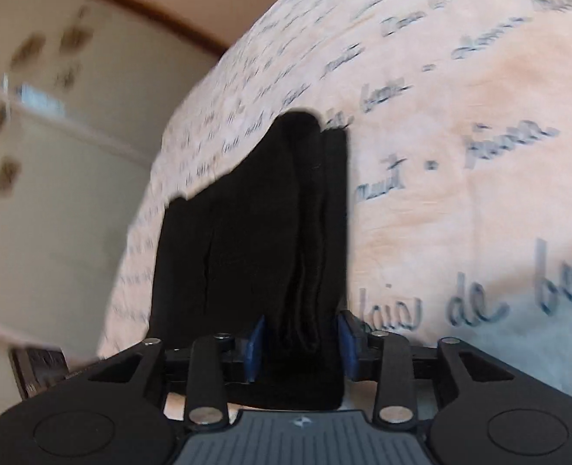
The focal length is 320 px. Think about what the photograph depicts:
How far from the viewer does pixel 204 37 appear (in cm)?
148.3

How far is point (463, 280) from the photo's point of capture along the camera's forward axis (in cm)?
10.1

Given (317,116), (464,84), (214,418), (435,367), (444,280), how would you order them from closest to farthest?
(214,418), (435,367), (444,280), (464,84), (317,116)

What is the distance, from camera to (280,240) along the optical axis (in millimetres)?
168

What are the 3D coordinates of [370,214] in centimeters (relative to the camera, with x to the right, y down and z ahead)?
(4.1, -0.9, 15.4)

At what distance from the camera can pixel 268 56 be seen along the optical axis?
0.38 meters

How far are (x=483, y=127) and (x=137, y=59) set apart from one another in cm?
158.7

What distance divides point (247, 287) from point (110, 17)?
173.5 centimetres

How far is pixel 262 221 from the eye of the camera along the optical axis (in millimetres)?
191

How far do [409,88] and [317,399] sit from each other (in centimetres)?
16.6

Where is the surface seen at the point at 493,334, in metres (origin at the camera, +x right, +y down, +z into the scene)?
(0.068, 0.033, 0.087)

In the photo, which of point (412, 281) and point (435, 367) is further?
point (412, 281)

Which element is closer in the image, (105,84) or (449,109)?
(449,109)

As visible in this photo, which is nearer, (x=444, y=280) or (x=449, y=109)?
(x=444, y=280)

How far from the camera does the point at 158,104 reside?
1279mm

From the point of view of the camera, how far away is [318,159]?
0.18 m

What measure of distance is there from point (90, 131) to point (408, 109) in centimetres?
124.9

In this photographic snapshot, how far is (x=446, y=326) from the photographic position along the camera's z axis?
10.2 cm

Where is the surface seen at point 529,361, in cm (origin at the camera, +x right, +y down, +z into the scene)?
(7.5, 3.9, 7.3)

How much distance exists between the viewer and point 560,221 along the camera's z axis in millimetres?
76

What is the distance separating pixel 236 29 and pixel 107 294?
1.39 m

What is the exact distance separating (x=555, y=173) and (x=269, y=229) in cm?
14.2

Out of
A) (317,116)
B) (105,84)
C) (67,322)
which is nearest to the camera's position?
(317,116)
